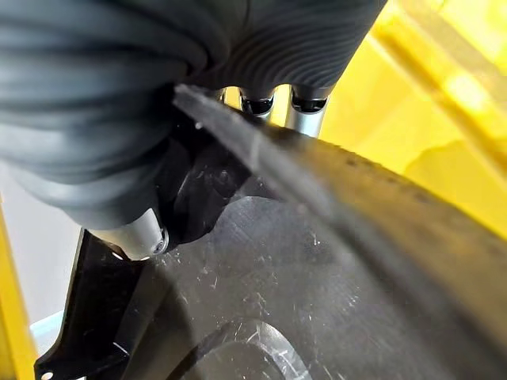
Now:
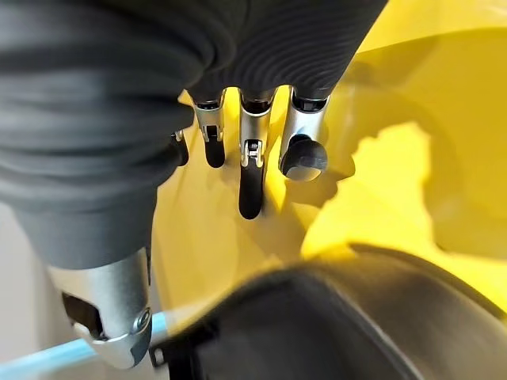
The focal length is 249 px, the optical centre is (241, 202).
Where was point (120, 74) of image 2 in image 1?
on the gripper
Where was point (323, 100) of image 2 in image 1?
on the gripper
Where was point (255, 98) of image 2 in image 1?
on the gripper
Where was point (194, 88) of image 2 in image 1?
on the gripper
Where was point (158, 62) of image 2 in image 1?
on the gripper
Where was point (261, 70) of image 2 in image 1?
on the gripper
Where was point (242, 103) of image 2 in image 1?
on the gripper
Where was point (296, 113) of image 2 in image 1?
on the gripper
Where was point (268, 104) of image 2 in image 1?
on the gripper
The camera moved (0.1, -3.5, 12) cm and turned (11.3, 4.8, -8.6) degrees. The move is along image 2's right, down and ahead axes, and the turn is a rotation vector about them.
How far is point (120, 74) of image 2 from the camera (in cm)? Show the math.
In image 1: it moves with the camera, so can't triangulate
Depth by eye ≈ 4.2 cm
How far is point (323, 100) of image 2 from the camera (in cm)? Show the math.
In image 1: it moves with the camera, so can't triangulate
Depth by eye ≈ 9.9 cm
